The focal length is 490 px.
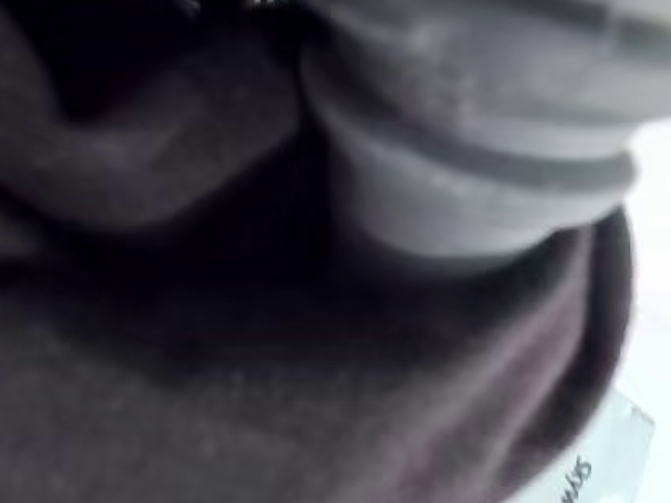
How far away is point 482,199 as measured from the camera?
5.9cm

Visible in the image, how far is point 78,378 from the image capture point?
2.31 inches

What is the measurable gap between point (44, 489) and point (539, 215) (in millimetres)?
67

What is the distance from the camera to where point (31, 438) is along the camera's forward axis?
58mm

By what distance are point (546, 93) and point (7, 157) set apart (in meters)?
0.063

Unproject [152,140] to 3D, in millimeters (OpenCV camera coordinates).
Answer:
(-24, -15, 62)

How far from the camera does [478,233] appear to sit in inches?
2.53

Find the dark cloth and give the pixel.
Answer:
(163, 396)

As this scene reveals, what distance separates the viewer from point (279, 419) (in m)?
0.064

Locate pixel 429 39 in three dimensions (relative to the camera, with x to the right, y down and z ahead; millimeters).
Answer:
(10, -22, 50)

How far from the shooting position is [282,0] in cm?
7.3

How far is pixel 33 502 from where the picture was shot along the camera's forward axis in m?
0.058

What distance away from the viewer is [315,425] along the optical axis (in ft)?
0.213
